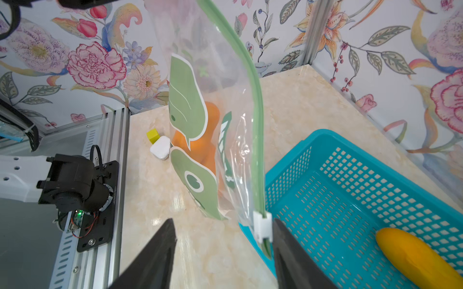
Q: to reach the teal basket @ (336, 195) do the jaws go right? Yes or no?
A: yes
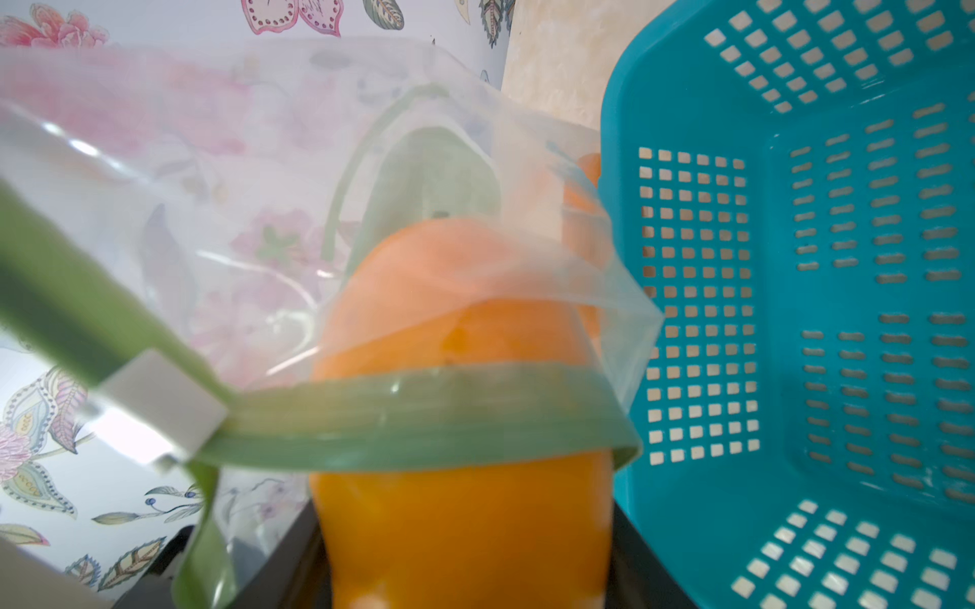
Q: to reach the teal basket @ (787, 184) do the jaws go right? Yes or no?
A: yes
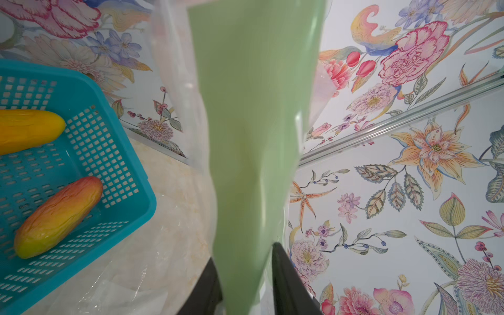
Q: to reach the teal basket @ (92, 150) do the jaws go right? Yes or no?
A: no
